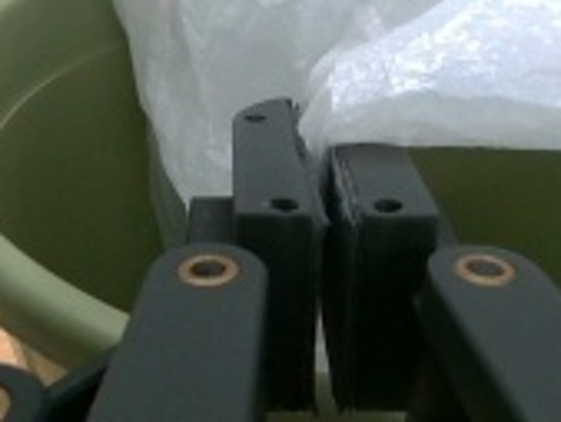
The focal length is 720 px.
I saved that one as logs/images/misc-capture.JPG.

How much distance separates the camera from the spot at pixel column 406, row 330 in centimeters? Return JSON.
{"result_cm": 9.0}
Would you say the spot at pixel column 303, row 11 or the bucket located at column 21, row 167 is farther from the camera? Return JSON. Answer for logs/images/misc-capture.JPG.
{"result": "bucket located at column 21, row 167"}
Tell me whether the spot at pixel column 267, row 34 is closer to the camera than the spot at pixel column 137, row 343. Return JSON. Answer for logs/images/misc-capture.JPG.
{"result": false}
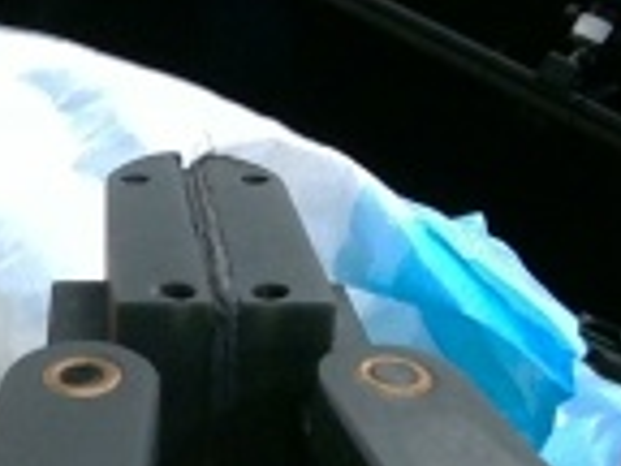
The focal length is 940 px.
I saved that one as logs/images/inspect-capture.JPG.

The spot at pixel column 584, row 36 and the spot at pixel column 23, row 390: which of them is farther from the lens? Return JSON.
{"result": "spot at pixel column 584, row 36"}
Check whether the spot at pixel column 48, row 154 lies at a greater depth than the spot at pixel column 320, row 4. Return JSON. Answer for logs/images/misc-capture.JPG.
{"result": true}
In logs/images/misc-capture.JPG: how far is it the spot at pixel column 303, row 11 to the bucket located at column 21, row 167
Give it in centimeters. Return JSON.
{"result_cm": 10.5}
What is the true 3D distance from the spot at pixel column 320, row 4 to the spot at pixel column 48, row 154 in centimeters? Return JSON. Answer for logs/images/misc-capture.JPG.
{"result_cm": 11.1}
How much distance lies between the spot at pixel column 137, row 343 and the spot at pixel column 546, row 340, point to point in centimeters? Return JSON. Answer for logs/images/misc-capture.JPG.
{"result_cm": 3.6}
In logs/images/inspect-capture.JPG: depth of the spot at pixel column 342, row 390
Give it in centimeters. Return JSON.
{"result_cm": 7.8}
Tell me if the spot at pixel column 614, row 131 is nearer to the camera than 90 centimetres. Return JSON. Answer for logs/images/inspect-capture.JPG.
{"result": false}
